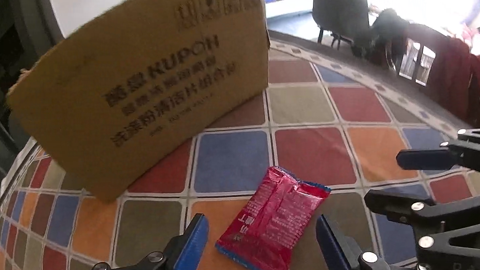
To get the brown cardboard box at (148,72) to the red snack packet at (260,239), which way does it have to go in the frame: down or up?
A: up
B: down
B
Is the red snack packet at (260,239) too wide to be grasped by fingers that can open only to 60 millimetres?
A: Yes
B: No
B
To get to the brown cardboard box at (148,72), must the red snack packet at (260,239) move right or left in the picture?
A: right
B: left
B
